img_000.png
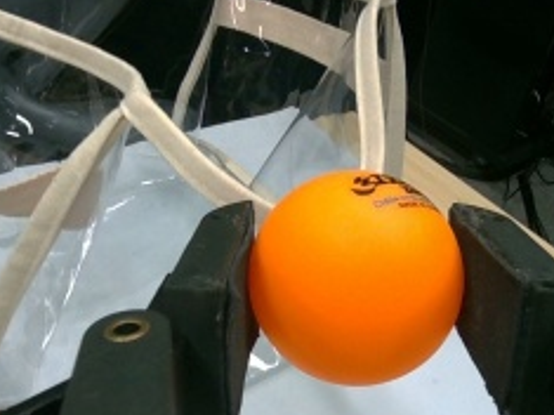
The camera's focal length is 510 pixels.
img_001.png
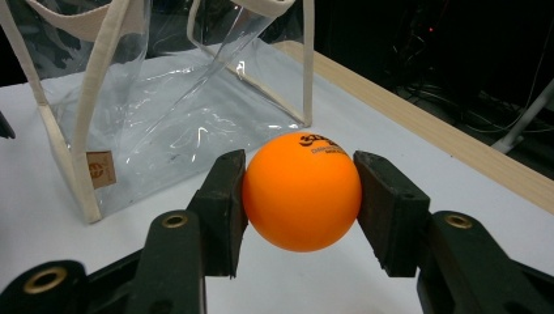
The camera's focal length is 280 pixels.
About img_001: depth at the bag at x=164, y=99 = 15 in.
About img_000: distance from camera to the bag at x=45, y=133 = 15 in.
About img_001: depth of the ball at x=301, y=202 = 3 in.
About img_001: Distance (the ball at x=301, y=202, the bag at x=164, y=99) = 13 in.
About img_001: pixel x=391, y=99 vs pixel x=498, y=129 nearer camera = Pixel x=391, y=99.
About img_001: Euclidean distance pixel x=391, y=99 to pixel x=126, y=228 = 16 in.
